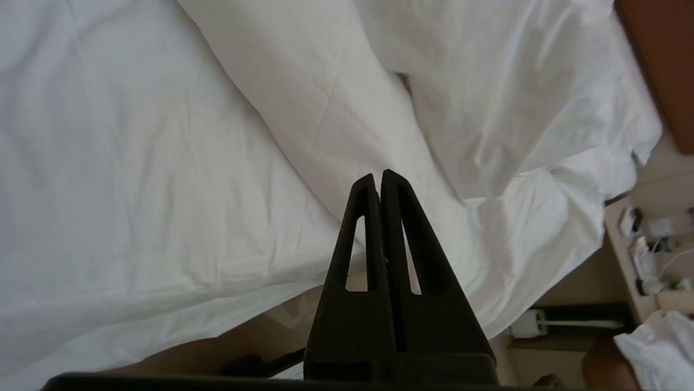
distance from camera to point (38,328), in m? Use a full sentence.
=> Point (38,328) lies at roughly 0.223 meters from the camera.
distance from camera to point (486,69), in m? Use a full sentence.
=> Point (486,69) lies at roughly 0.302 meters from the camera.
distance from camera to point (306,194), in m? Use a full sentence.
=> Point (306,194) lies at roughly 0.336 meters from the camera.
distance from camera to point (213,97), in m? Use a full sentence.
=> Point (213,97) lies at roughly 0.293 meters from the camera.
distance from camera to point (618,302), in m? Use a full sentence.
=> Point (618,302) lies at roughly 1.113 meters from the camera.
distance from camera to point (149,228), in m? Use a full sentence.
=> Point (149,228) lies at roughly 0.248 meters from the camera.
